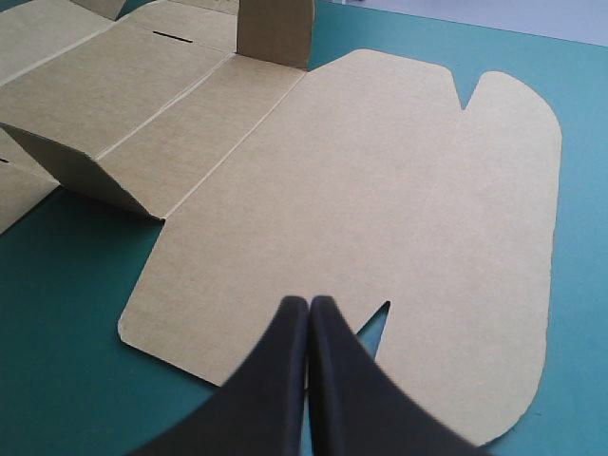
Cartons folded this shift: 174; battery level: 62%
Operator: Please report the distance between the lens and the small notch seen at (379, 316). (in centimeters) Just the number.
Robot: 31.1
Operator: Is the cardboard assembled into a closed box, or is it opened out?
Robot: It is opened out, mostly flat.
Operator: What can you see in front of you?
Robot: A brown cardboard box blank is spread out on a dark teal surface, with the dark tips of my gripper at the bottom of the view.
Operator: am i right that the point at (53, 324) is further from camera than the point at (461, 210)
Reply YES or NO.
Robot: NO
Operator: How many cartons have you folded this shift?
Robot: 174 cartons
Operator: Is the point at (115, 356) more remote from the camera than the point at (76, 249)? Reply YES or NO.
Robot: NO
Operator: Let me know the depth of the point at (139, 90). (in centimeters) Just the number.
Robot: 47.8
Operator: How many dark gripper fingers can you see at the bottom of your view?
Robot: Two fingers.
